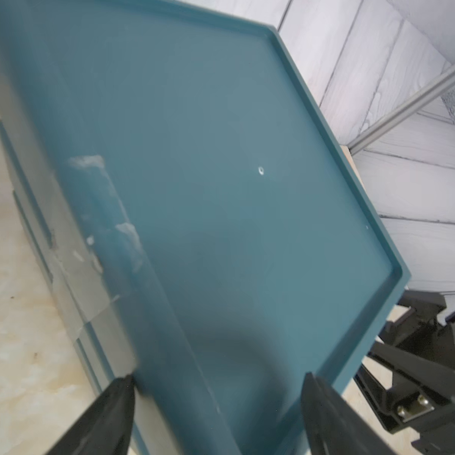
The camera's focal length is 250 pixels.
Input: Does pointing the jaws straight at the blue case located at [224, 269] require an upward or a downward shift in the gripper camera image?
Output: Go up.
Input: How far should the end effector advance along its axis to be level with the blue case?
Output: Looks like 3.1 cm.
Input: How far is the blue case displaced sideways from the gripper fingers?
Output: It comes to 0.5 cm to the right.
